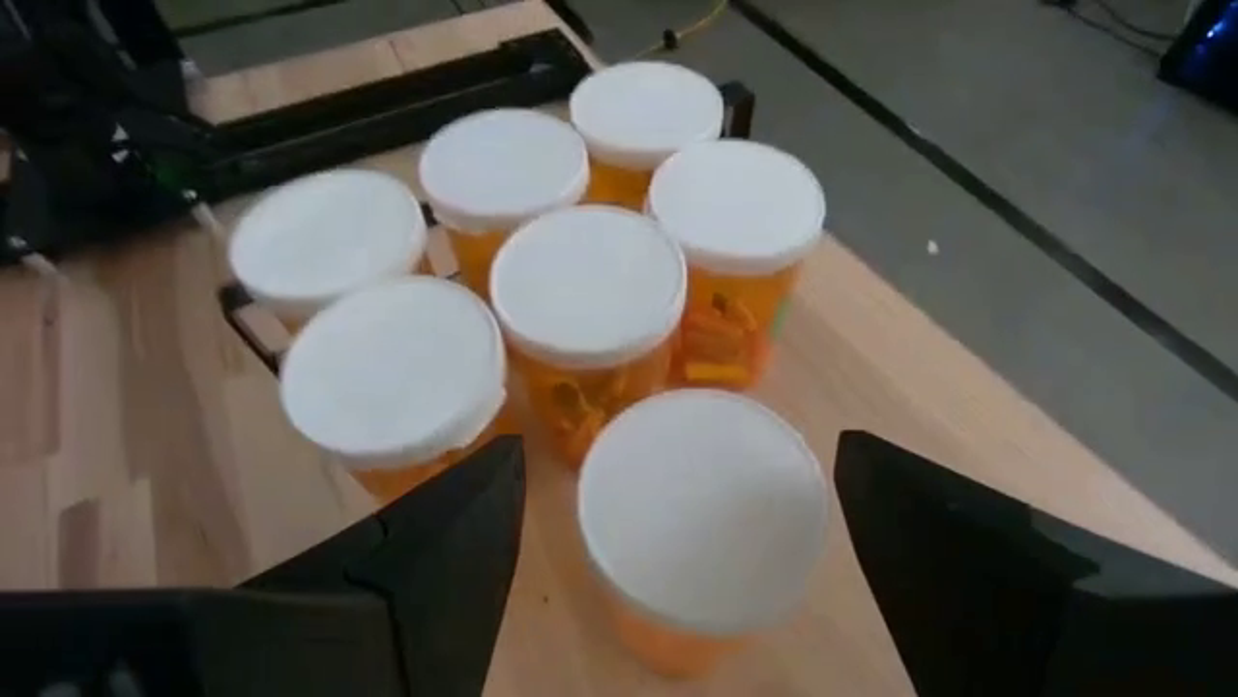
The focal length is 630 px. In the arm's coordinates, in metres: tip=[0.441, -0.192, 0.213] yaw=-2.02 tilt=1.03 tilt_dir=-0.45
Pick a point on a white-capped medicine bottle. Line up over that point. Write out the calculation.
White-capped medicine bottle: at (701, 521)
Spot straight below the gripper: (690, 473)
Gap right in the image ≈ 0.002 m
Gap up in the image ≈ -0.008 m
Image right, in the arm's axes = (cos(yaw), sin(yaw)) = (cos(-2.02), sin(-2.02)) = (-0.434, -0.901)
Image up, in the arm's axes = (-sin(yaw), cos(yaw)) = (0.901, -0.434)
Move = gap right × image right + gap up × image up = 0.002 × (-0.434, -0.901) + (-0.008) × (0.901, -0.434) = (-0.008, 0.002) m
Goal = tip + move = (0.441, -0.192) + (-0.008, 0.002) = (0.433, -0.190) m
Distance to move = √((-0.008)² + 0.002²) = 0.008 m
Already lined up (within 0.02 m)? 0.008 < 0.02, so yes
